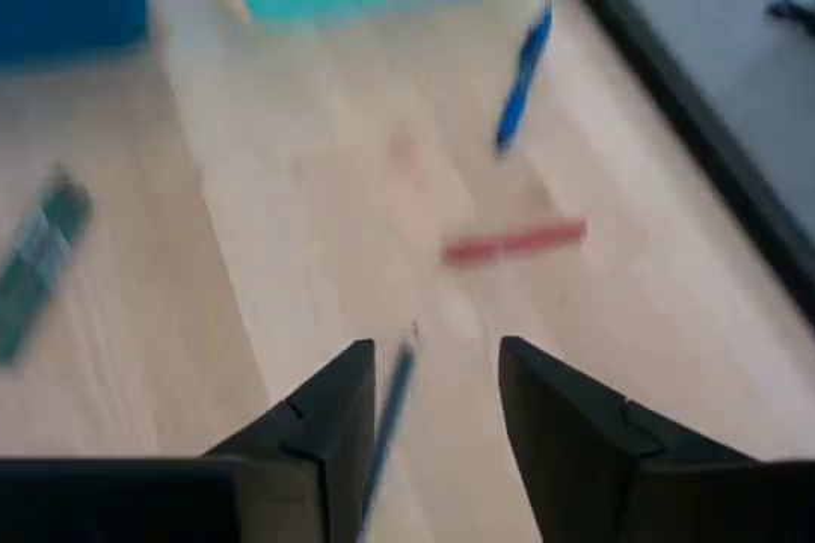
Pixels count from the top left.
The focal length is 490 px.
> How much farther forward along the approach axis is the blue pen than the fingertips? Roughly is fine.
Moving straight along its axis, the tool tip reaches the level of the blue pen after 10 inches.
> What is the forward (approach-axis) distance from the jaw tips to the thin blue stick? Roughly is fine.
Measured along the approach axis, the fingertips are short of the thin blue stick by 4 inches.
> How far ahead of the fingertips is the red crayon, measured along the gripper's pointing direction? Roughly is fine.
Along the tool axis, the red crayon sits beyond the tool tip by 7 inches.
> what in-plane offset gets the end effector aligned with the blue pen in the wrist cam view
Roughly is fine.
The horizontal and vertical correction to target the blue pen is 3 inches to the right and 3 inches up.
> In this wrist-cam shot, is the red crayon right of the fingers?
yes
